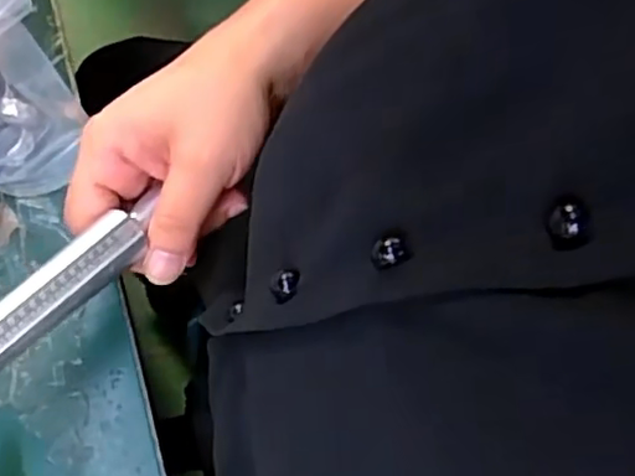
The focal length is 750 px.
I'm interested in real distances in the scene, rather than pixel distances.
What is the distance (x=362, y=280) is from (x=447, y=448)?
51 millimetres

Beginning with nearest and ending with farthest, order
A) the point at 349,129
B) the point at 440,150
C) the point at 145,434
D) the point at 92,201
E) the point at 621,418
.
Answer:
the point at 621,418, the point at 440,150, the point at 349,129, the point at 92,201, the point at 145,434

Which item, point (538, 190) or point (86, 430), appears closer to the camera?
point (538, 190)

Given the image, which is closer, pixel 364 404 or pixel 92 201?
pixel 364 404

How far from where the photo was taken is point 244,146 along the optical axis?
0.991 feet

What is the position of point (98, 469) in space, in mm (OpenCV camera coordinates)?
(-98, 104, 324)

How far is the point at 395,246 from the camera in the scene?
0.686ft

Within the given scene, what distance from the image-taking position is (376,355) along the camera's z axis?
20.7cm

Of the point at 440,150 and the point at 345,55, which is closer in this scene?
the point at 440,150

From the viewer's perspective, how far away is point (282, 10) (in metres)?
0.322

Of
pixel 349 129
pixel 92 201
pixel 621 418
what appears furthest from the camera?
pixel 92 201

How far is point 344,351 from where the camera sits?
0.214 m

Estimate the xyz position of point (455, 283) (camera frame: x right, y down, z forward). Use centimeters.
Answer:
(3.5, 1.2, 19.5)

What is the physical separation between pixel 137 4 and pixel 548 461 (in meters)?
1.220

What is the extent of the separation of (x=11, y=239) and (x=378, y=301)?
0.215m

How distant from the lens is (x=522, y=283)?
186 mm

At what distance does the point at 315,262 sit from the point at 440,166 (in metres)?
0.048

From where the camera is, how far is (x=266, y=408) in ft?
0.795

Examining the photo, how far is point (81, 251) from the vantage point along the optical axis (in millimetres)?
285

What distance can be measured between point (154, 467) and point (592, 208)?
0.228 metres

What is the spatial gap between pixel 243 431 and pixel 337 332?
0.079m

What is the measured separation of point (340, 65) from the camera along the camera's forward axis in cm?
26.2

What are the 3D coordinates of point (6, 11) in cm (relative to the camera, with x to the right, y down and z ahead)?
(-13.0, -9.5, 30.6)
